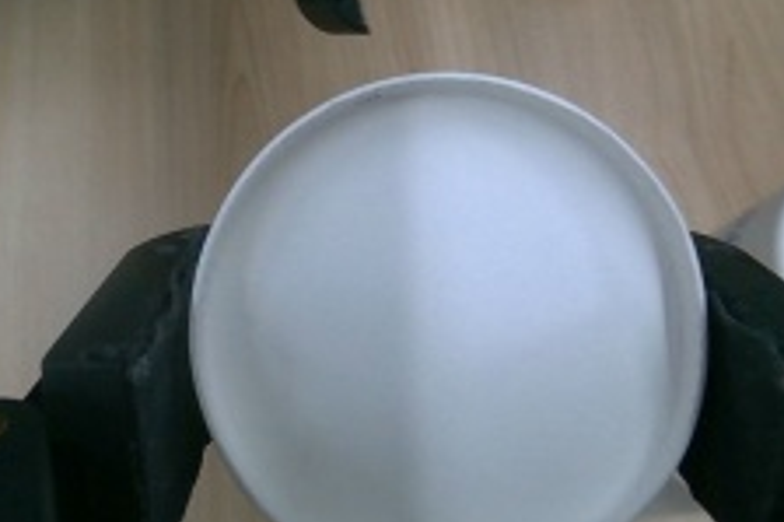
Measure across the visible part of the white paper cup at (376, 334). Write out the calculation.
Physical span: about 5.3 cm
Edge pixels: (194, 334), (701, 334)
Span in the image = 701 - 194 = 507 px
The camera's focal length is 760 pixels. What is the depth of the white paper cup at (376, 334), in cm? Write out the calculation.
Depth = focal length * physical span / span in the image = 760 * 5.3 / 507 = 7.9 cm
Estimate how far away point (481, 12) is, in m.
0.359
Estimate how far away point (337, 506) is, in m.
0.079
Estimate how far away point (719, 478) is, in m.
0.081
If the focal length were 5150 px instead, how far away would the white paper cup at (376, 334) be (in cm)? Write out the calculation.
Depth = focal length * physical span / span in the image = 5150 * 5.3 / 507 = 53.8 cm
